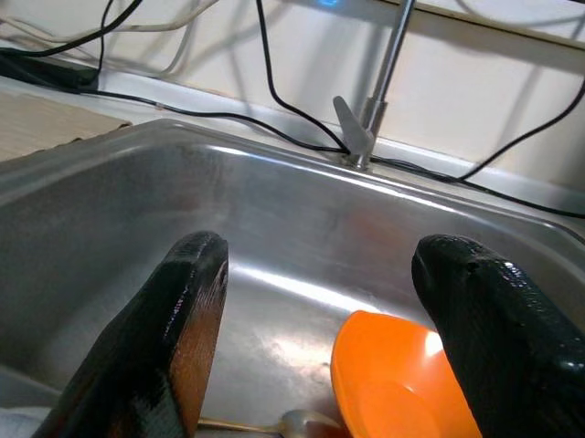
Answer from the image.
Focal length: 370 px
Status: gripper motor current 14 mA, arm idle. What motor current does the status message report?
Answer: 14 mA
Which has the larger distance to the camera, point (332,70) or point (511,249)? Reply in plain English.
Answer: Checking point (332,70) against point (511,249), the farther from the camera turns out to be point (332,70).
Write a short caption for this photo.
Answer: A gripper with two dark fingers reaches over a metal sink holding an orange bowl and a spoon-like utensil.
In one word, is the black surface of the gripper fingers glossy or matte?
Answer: Glossy
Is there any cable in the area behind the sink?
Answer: Yes, several cables run behind the sink.
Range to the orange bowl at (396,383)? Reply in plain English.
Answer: In this image, the depth of the orange bowl at (396,383) is roughly 38.0 centimeters.
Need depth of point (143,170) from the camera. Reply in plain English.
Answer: Point (143,170) lies at roughly 38.7 centimeters from the camera.
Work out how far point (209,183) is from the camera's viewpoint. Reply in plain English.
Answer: Relative to the camera, point (209,183) sits at a depth of 44.7 centimeters.
